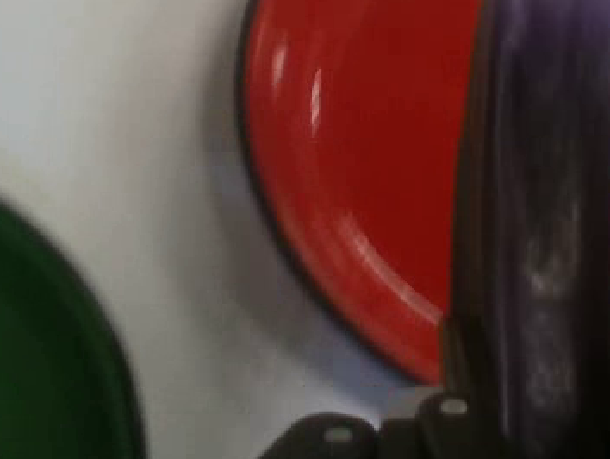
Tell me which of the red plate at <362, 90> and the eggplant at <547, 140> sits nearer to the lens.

The eggplant.

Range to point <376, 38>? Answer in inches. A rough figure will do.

About 15 in from the camera.

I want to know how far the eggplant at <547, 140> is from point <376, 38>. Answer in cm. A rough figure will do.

I get 23 cm.

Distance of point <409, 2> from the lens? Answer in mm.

That's 397 mm.

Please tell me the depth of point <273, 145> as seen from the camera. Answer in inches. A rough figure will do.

The camera is 14 in from point <273, 145>.

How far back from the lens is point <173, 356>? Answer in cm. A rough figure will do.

It's about 36 cm away.

